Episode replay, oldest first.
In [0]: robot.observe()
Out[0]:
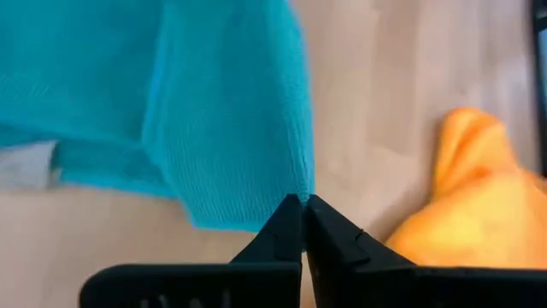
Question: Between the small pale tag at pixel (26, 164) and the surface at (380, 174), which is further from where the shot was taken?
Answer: surface at (380, 174)

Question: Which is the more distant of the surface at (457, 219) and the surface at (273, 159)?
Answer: surface at (457, 219)

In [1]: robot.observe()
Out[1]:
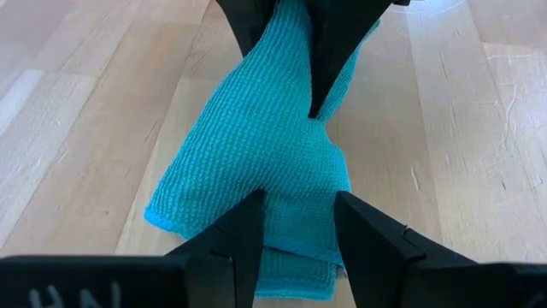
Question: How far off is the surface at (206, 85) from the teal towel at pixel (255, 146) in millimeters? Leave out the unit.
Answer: 74

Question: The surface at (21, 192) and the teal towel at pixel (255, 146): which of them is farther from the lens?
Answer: surface at (21, 192)

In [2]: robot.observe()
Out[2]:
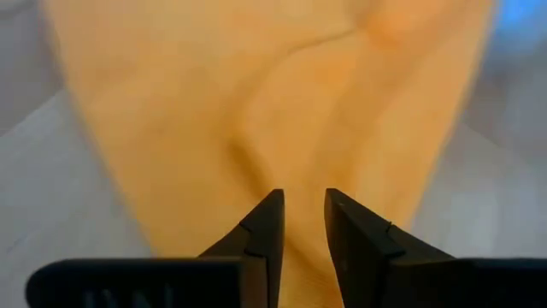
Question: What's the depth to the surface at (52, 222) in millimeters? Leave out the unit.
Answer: 111

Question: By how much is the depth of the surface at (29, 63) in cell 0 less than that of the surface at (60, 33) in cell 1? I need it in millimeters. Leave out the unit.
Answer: 55

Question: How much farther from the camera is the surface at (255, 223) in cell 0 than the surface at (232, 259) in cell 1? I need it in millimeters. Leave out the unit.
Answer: 77

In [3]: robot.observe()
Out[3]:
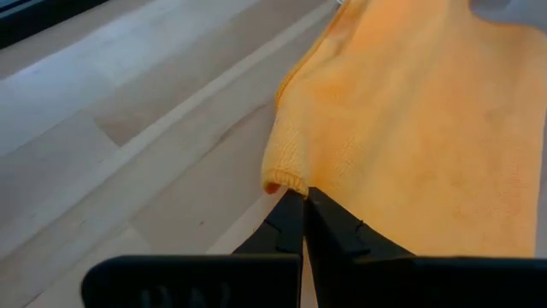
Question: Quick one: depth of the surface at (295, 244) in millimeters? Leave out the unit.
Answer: 64

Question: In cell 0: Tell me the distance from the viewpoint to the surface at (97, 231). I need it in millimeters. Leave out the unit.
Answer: 127

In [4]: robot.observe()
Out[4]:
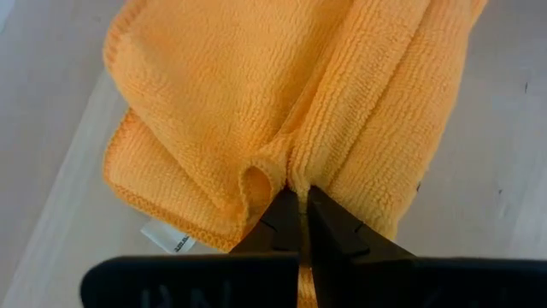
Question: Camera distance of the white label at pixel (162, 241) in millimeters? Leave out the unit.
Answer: 109

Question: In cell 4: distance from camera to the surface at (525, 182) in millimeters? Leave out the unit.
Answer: 104

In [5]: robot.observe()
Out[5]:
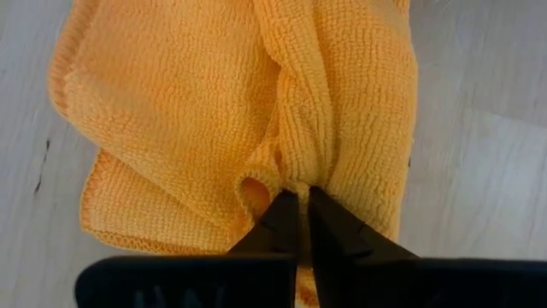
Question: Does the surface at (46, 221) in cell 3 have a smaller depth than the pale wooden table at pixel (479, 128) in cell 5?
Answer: No.

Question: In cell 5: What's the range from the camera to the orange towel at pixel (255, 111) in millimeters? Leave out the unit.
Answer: 109

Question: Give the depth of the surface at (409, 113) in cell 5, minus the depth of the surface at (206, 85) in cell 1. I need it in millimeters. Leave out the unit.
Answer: -65

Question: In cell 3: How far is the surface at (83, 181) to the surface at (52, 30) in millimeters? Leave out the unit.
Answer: 147

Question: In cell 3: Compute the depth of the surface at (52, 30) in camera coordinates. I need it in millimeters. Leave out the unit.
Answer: 219

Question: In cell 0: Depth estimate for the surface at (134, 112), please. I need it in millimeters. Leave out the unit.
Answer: 140

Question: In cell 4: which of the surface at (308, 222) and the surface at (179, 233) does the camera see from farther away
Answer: surface at (179, 233)

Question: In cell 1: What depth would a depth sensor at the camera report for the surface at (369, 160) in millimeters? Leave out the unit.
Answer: 138

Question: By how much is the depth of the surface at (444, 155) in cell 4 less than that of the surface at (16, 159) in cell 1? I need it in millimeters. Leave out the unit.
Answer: 30

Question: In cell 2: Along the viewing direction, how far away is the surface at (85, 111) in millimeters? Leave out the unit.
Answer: 135

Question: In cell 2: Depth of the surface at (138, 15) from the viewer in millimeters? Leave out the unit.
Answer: 164

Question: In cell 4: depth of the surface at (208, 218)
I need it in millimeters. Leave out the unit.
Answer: 104

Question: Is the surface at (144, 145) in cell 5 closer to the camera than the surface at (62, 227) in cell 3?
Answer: Yes.

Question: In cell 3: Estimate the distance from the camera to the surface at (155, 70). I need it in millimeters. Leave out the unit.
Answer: 207

